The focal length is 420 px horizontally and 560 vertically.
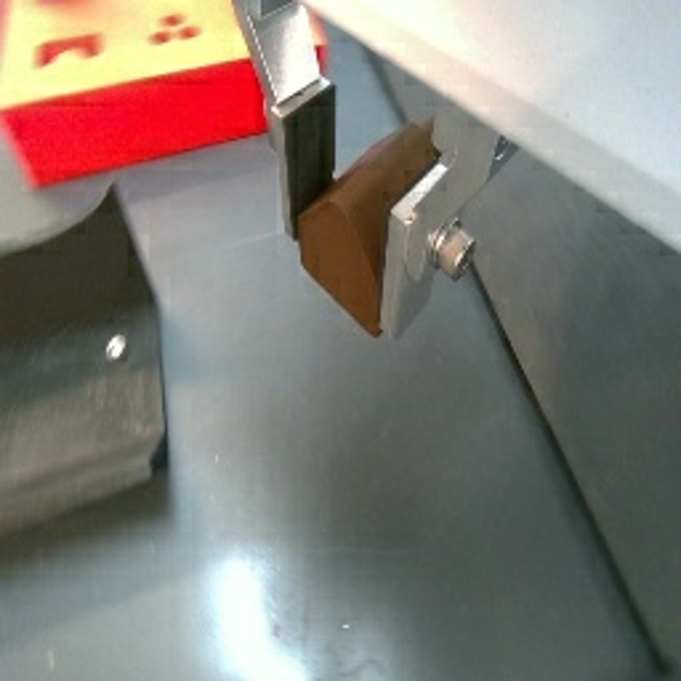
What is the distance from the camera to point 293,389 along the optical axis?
9.57 inches

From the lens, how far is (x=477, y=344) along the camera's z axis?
261 mm

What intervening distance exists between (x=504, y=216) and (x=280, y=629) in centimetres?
22.4

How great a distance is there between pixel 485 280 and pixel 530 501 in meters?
0.107

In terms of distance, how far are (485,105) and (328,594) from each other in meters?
0.177

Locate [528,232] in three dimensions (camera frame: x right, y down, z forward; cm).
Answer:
(12.1, -5.0, 25.5)

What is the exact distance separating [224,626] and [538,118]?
194 millimetres

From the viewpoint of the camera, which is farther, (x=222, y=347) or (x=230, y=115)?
(x=230, y=115)

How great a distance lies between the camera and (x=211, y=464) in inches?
8.75

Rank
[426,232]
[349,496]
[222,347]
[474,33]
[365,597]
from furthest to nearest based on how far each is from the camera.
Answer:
[222,347], [349,496], [365,597], [426,232], [474,33]

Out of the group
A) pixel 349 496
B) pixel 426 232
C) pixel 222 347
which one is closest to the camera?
pixel 426 232

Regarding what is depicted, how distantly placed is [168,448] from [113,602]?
0.060 meters

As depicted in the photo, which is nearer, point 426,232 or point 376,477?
point 426,232

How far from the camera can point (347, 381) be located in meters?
0.247

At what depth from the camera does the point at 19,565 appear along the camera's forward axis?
198 mm

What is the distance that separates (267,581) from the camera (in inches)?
7.81

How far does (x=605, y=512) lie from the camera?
0.204 m

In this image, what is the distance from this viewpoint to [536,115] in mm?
66

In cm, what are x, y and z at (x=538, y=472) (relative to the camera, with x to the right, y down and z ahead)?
(11.3, 5.4, 22.6)

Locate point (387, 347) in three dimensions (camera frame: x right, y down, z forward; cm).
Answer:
(3.4, 0.3, 25.8)

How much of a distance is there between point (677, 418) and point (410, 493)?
0.412ft

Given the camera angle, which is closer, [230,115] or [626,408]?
[626,408]

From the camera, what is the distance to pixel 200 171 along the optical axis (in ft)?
1.056
